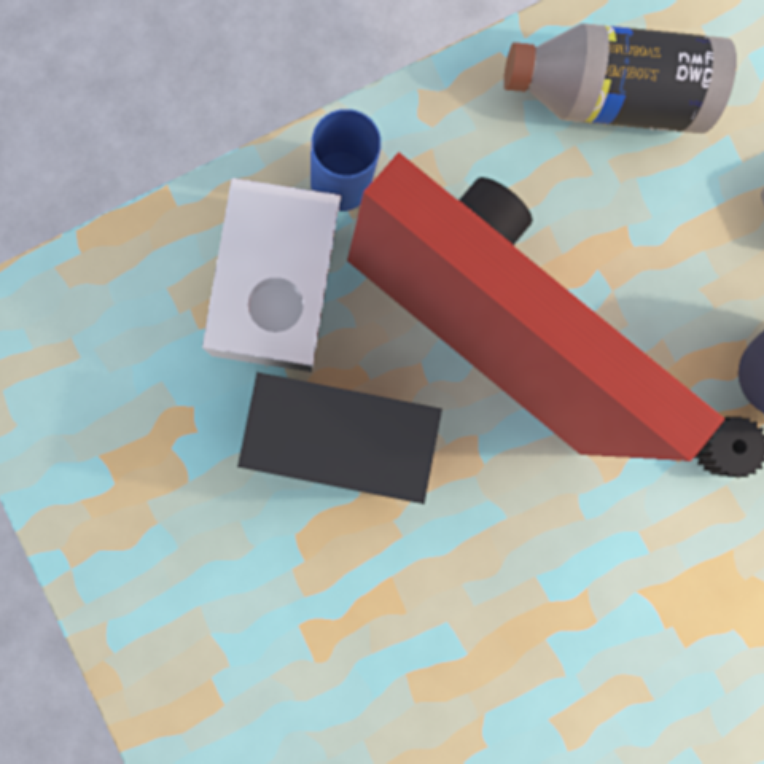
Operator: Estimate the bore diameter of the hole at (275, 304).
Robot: roughly 0.035 m
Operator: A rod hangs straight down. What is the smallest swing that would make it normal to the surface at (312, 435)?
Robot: roughly 0 deg
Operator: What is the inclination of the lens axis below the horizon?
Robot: roughly 83 deg
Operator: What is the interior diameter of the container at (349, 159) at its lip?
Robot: roughly 0.041 m
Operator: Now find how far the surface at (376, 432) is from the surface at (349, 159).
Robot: roughly 0.201 m
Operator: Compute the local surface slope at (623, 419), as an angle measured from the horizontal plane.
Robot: roughly 90 deg
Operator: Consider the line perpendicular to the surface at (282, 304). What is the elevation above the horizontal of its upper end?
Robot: roughly 90 deg
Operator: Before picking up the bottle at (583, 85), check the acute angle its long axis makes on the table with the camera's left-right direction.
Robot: roughly 5 deg
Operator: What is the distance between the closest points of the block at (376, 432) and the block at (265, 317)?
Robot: roughly 0.011 m
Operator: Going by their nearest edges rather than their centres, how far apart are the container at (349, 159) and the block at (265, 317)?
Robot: roughly 0.004 m
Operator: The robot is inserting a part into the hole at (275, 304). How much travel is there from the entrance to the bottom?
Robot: roughly 0.019 m
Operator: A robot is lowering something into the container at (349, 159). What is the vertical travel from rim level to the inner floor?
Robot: roughly 0.070 m
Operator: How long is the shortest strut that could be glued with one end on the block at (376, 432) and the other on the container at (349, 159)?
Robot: roughly 0.125 m
